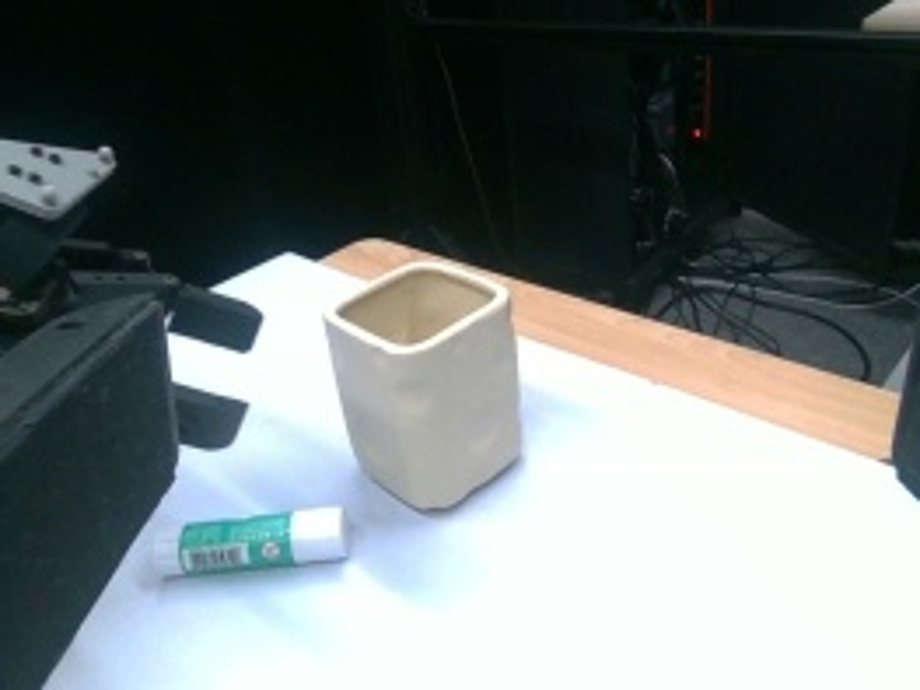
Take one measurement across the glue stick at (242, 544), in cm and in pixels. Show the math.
Physical size ~ 9.6 cm
Edge pixels: (156, 555), (344, 532)
Apparent size = sqrt((344 - 156)**2 + (555 - 532)**2) = 189 px
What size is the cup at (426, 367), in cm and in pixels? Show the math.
Physical size ~ 13.5 cm
Edge pixels: (409, 264), (449, 506)
Apparent size = sqrt((449 - 409)**2 + (506 - 264)**2) = 245 px
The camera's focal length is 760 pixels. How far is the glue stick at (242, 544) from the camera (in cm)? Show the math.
Distance from the camera = focal length * physical size / apparent size = 760 * 9.6 / 189 = 38.6 cm
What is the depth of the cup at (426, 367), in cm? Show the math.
Distance from the camera = focal length * physical size / apparent size = 760 * 13.5 / 245 = 41.9 cm
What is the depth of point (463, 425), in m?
0.39
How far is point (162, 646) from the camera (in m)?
0.35
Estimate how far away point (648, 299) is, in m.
1.96
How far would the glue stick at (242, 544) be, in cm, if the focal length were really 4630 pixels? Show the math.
Distance from the camera = focal length * physical size / apparent size = 4630 * 9.6 / 189 = 235.2 cm
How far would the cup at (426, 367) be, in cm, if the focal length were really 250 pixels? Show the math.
Distance from the camera = focal length * physical size / apparent size = 250 * 13.5 / 245 = 13.8 cm
